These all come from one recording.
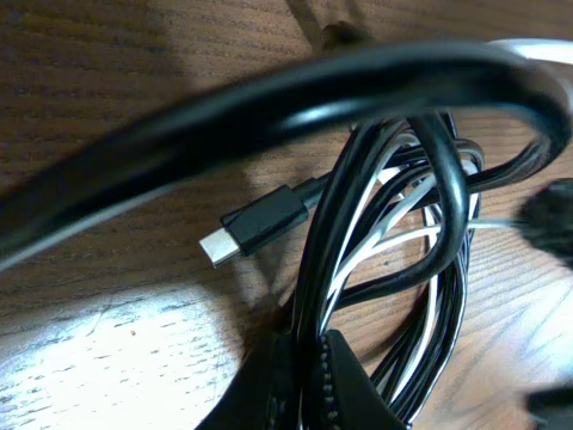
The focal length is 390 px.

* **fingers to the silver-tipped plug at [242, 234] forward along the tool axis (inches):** 0.8
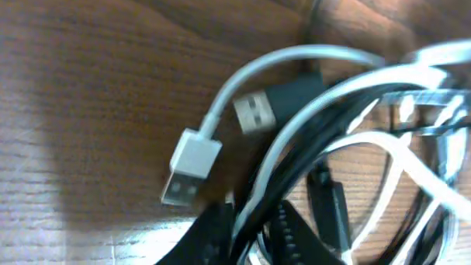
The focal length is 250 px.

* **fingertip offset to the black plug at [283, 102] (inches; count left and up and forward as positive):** -0.5, 1.5, 0.8
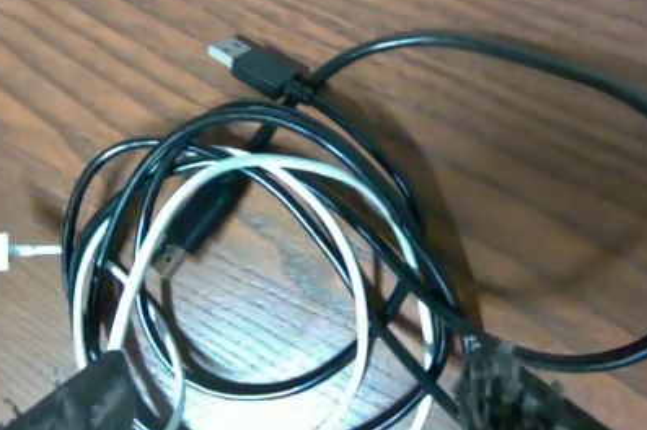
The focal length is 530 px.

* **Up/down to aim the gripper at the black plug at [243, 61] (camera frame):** up
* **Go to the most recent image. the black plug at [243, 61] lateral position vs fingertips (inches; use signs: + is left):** 0.6
